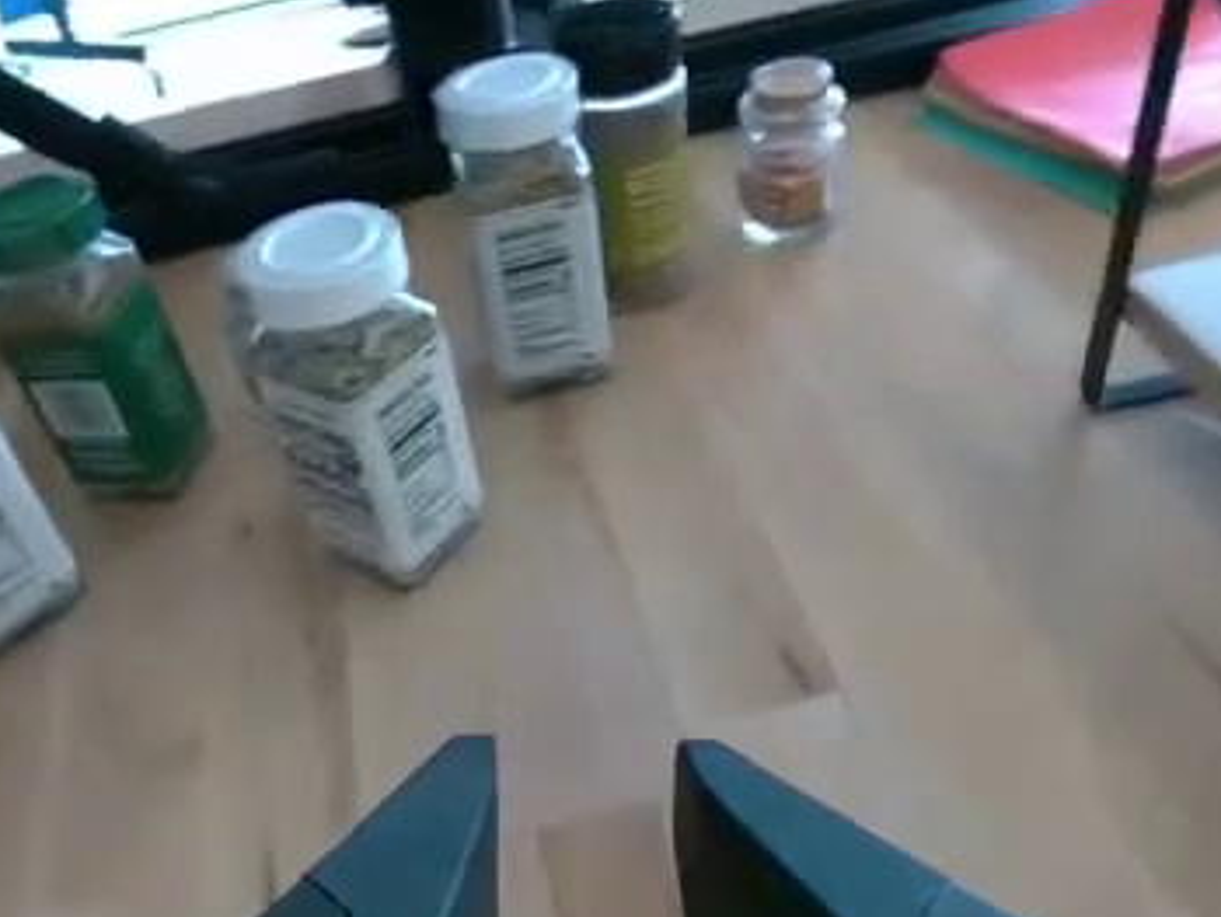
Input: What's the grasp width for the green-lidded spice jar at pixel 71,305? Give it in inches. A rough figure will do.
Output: 2 inches
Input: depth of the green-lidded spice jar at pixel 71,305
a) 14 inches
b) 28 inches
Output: a)
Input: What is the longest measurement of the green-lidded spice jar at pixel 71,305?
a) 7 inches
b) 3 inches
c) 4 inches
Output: c)
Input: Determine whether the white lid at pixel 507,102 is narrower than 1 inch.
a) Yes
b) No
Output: b)
